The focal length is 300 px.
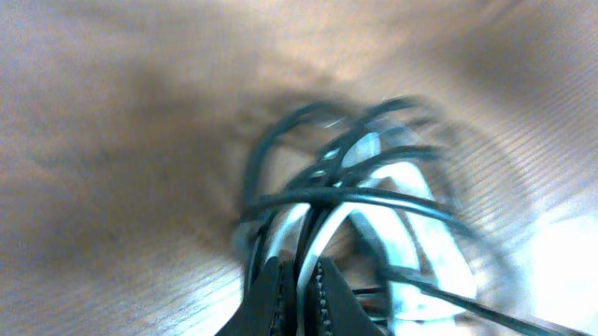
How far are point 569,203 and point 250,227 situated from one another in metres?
0.261

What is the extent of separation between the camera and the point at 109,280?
139 mm

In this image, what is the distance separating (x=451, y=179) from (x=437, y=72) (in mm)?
81

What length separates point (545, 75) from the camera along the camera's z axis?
0.267 metres

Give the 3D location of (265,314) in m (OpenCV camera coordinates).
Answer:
(-0.007, 0.030, 0.062)

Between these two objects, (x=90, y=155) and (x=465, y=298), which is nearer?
(x=90, y=155)

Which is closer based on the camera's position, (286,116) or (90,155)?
(90,155)

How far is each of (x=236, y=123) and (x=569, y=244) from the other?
0.272 m

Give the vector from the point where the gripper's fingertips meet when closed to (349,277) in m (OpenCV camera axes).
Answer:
(0.029, 0.029, 0.079)

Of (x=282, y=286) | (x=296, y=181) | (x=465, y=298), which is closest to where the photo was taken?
(x=282, y=286)

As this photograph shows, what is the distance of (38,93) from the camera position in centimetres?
14.3

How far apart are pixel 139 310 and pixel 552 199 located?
0.299m

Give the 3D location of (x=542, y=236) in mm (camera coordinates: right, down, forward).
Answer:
(185, 52, 231)

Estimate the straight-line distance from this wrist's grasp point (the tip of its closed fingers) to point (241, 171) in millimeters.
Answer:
85

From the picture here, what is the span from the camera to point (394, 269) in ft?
0.585

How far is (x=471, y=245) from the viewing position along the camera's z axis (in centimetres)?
20.7

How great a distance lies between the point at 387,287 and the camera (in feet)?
0.577

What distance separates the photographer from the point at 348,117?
19.5cm

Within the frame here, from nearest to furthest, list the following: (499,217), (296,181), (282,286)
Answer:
(282,286) → (296,181) → (499,217)

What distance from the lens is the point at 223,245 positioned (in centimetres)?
15.8

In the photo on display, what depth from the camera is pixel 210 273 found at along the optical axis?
153 millimetres

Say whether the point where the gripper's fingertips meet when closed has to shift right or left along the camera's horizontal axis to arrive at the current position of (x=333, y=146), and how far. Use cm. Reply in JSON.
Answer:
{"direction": "right", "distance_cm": 2.0}

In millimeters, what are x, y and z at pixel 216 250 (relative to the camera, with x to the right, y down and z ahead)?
(-44, 42, 156)

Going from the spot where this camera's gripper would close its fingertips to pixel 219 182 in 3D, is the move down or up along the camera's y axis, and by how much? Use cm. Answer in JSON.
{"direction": "up", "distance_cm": 2.6}

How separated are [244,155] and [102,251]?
3.22 inches

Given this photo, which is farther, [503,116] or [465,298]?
[503,116]

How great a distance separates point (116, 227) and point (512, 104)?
0.959ft
